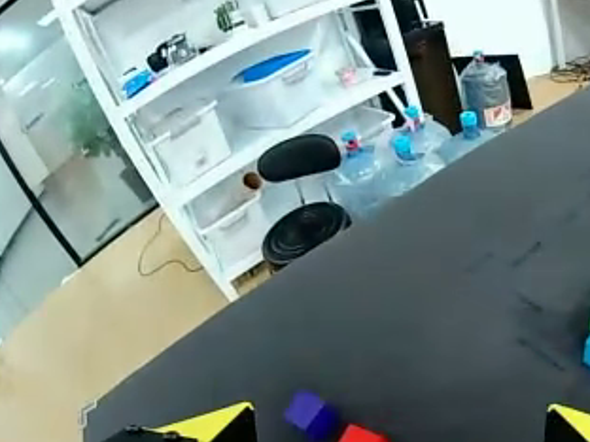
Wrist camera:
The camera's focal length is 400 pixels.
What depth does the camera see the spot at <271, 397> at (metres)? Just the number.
0.364
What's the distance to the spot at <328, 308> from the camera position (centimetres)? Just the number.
42.8
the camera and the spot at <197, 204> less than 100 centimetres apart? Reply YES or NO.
NO.
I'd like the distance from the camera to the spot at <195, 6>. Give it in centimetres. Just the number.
161.5
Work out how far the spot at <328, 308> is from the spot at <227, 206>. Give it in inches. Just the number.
53.1
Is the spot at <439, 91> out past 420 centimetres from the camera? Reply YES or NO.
NO.
